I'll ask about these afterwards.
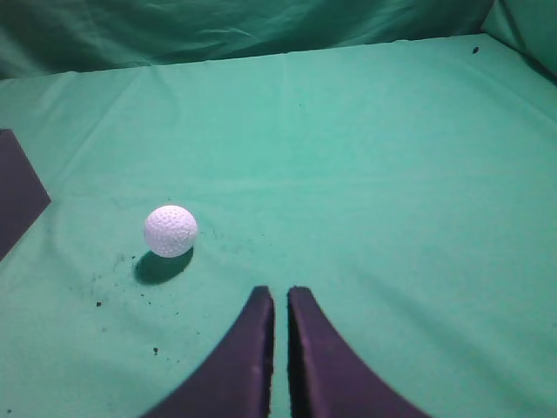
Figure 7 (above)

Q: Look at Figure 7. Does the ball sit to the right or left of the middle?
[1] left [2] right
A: 1
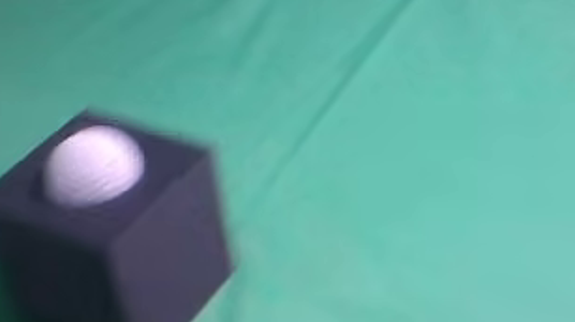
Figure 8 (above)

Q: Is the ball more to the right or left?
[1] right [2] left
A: 2
